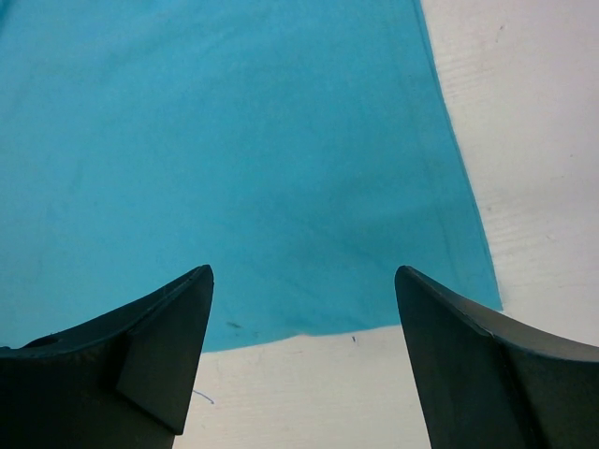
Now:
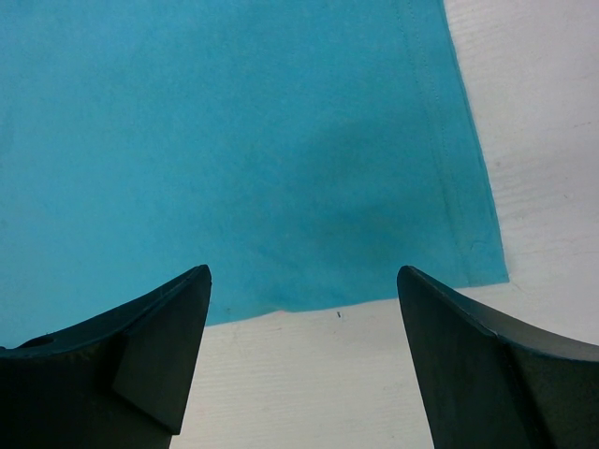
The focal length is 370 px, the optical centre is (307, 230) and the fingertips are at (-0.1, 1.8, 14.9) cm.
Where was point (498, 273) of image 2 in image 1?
[493, 302]
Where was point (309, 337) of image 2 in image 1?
[327, 359]
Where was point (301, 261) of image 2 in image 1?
[321, 290]
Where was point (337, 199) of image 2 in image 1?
[348, 233]
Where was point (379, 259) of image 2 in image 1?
[389, 290]
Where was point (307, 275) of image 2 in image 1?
[326, 302]
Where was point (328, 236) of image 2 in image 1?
[343, 267]
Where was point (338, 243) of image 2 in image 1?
[353, 274]
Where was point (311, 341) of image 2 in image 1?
[329, 364]
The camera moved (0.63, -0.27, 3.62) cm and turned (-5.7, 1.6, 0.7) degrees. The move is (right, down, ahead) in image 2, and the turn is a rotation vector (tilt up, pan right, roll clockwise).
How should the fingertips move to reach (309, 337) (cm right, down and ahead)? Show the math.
Match in image 1: (327, 359)
Lens distortion: small
Without the rotation = (327, 359) rotated by (5.7, -1.6, -0.7) degrees = (318, 319)
Parallax in y = 319 − 337 = -18 px
Pixels from centre = 319 − 230 = 89 px
Depth = (focal length × move down − pixels from centre × move ahead) ÷ parallax = (370 × (-0.27) − 89 × 3.62) ÷ (-18) = (-99.9 − 322.18) ÷ (-18) = -422.08 ÷ (-18) = 23.4 cm
Right of the camera = (x − centre x) × depth ÷ focal length = (309 − 307) × 23.4 ÷ 370 = 0.1 cm
Down from the camera = (y − centre y) × depth ÷ focal length = (337 − 230) × 23.4 ÷ 370 = 6.8 cm
Offset = (right, down, depth) − fingertips = (0.1, 6.8, 23.4) − (-0.1, 1.8, 14.9) = (0.2, 5.0, 8.5) cm
Between the fingers? no
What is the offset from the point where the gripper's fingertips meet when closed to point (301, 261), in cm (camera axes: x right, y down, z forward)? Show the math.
Match in image 1: (321, 290)
Lens distortion: small
Without the rotation = (321, 290) rotated by (5.7, -1.6, -0.7) degrees = (311, 253)
Parallax in x = 311 − 301 = 10 px
Pixels from centre = 311 − 307 = 4 px
Depth = (focal length × move right − pixels from centre × move ahead) ÷ parallax = (370 × 0.63 − 4 × 3.62) ÷ 10 = (233.1 − 14.48) ÷ 10 = 218.62 ÷ 10 = 21.9 cm
Right of the camera = (x − centre x) × depth ÷ focal length = (301 − 307) × 21.9 ÷ 370 = -0.4 cm
Down from the camera = (y − centre y) × depth ÷ focal length = (261 − 230) × 21.9 ÷ 370 = 1.8 cm
Offset = (right, down, depth) − fingertips = (-0.4, 1.8, 21.9) − (-0.1, 1.8, 14.9) = (-0.3, 0.0, 7.0) cm
Between the fingers? no
